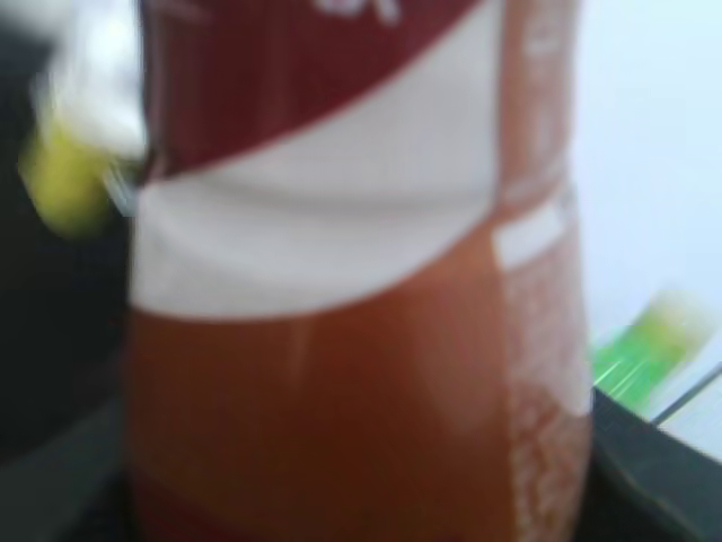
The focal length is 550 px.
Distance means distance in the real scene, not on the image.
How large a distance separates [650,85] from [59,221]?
1.684 feet

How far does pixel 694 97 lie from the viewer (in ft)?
1.640

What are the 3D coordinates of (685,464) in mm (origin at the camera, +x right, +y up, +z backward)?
(38, -25, -66)

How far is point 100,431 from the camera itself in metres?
0.074

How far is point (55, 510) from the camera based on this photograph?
59 mm

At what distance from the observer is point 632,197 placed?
529 millimetres

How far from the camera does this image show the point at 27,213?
1.360ft

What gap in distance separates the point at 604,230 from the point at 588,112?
114mm

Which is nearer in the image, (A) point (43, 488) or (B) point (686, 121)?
(A) point (43, 488)

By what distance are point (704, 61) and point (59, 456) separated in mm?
577

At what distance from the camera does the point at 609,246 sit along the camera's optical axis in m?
0.543

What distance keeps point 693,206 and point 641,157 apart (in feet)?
0.211

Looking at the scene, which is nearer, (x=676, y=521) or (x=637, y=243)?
(x=676, y=521)

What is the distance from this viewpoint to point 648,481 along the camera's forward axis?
63 millimetres

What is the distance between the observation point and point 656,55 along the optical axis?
1.647 feet

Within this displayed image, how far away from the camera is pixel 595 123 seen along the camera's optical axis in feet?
1.723

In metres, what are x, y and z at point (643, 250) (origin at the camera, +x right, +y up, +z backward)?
(0.268, 0.000, -0.534)

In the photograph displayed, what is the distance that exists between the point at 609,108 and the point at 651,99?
0.035 metres

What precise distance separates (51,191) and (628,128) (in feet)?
1.626

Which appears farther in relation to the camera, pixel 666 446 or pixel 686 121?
pixel 686 121

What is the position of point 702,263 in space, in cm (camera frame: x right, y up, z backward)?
(31.6, -1.2, -52.2)
